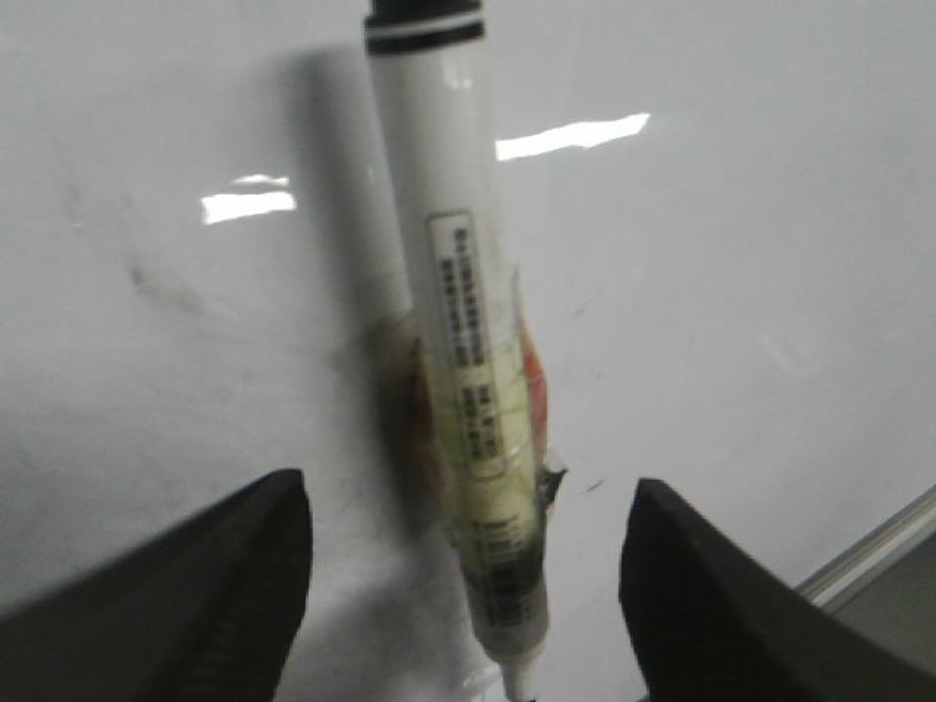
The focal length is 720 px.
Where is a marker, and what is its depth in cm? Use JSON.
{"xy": [427, 50], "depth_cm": 7.7}
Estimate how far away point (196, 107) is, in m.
0.091
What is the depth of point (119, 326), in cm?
9.3
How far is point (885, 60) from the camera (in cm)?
17.1
